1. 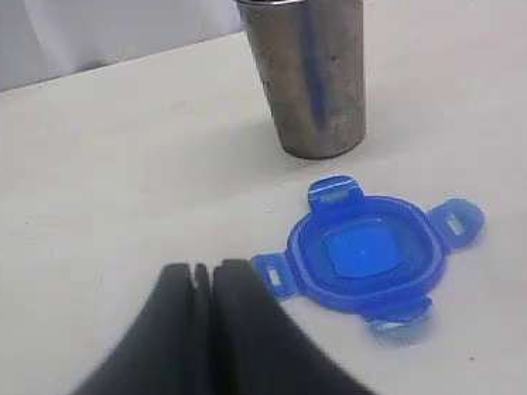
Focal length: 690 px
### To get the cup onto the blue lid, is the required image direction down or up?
Down

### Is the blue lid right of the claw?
Yes

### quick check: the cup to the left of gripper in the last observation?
No

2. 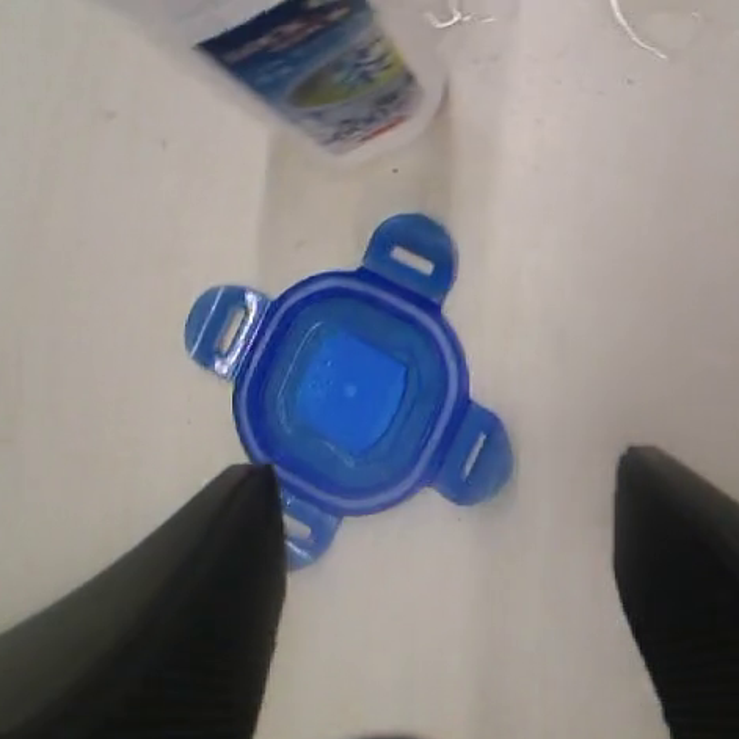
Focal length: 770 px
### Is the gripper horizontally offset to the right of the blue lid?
Yes

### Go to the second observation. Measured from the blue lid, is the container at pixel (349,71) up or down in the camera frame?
Up

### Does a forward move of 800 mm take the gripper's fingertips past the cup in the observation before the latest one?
Yes

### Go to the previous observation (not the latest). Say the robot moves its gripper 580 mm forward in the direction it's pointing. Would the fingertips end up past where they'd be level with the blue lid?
Yes

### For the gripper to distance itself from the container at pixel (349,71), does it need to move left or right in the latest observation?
Right

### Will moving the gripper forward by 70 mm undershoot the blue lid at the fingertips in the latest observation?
Yes

